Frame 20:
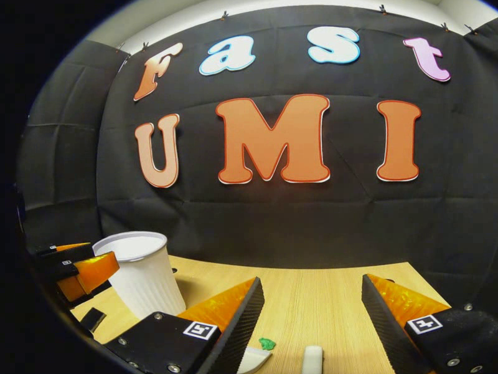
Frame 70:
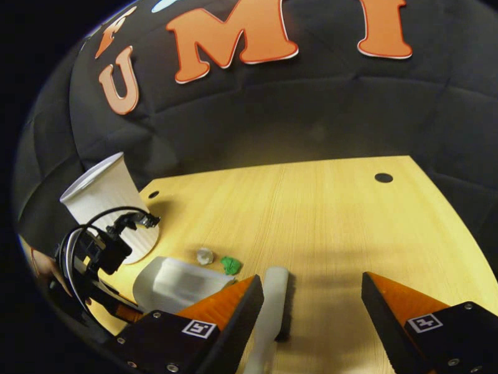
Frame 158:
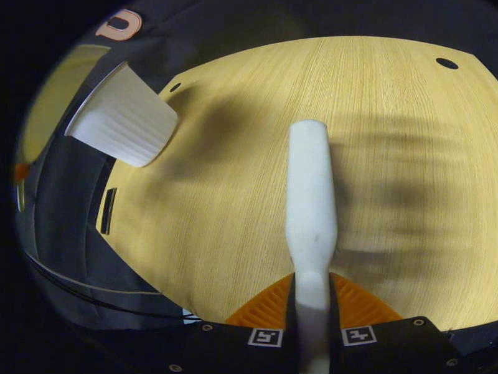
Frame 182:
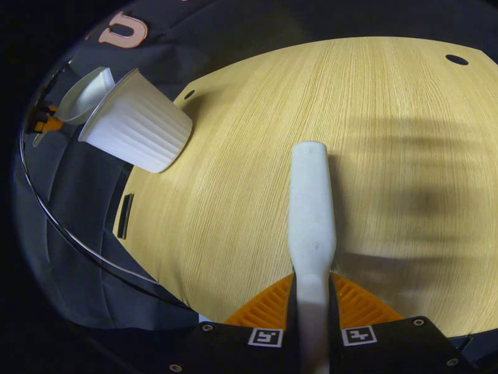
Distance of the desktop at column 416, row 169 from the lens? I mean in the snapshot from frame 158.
The desktop at column 416, row 169 sits about 142 millimetres away.
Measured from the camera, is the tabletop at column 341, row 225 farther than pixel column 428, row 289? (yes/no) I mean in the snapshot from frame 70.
yes
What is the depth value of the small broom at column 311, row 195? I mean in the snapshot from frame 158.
116 millimetres.
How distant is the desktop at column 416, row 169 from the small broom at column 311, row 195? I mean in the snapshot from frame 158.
approx 120 millimetres
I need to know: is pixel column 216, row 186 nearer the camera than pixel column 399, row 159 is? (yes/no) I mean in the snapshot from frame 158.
no
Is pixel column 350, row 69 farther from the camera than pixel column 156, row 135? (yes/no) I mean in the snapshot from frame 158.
no
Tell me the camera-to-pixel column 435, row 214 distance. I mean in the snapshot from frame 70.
Approximately 272 millimetres.
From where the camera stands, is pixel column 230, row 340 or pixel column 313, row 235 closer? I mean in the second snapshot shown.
Pixel column 230, row 340 is the nearer one.
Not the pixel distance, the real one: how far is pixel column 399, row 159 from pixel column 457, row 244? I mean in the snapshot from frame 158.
Approximately 108 millimetres.
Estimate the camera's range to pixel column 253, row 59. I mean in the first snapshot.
Somewhere near 584 millimetres.
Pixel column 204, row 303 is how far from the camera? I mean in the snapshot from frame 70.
Its depth is about 98 millimetres.
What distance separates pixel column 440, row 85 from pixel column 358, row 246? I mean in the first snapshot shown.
Close to 755 millimetres.
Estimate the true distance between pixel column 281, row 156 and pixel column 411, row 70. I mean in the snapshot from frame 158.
Roughly 236 millimetres.
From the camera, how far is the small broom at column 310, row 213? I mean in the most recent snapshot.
I'd say 119 millimetres.
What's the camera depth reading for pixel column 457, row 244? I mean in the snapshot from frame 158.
Somewhere near 99 millimetres.
